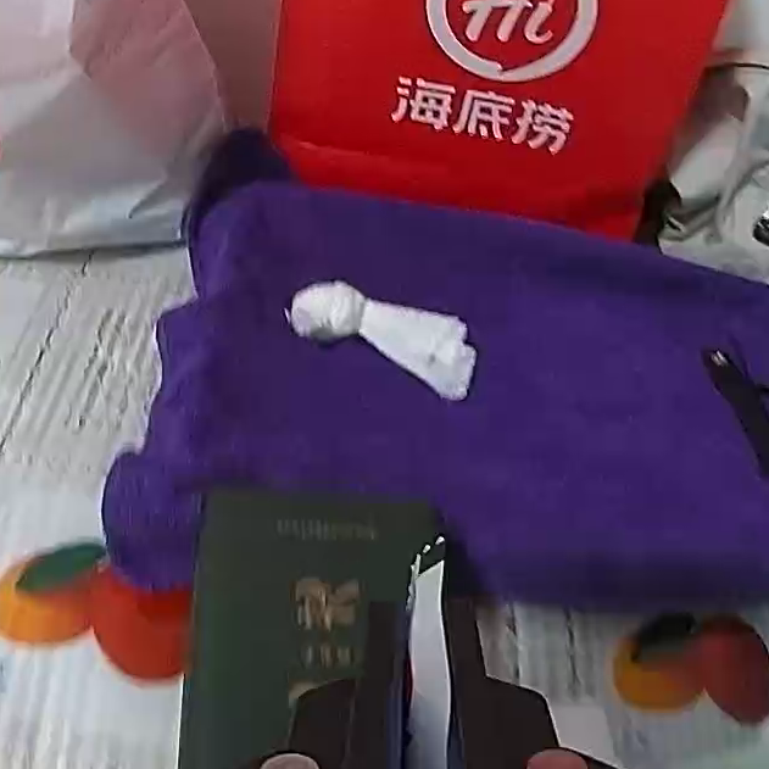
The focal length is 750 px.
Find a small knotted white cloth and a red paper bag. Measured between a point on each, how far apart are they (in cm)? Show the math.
Small knotted white cloth: at (389, 324), depth ~ 36.2 cm
Red paper bag: at (497, 0), depth ~ 32.6 cm
Difference in the image plane ~ 17.0 cm
Depth difference = 36.2 - 32.6 = 3.6 cm
Straight-line distance = sqrt(difference in the image plane**2 + depth difference**2) = sqrt(17.0**2 + 3.6**2) = 17.4 cm
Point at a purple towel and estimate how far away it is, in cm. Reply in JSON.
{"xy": [547, 427], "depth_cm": 35.9}
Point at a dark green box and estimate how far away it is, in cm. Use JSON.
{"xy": [293, 624], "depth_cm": 20.6}
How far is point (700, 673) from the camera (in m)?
0.29
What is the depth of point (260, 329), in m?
0.33
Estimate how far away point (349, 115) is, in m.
0.38
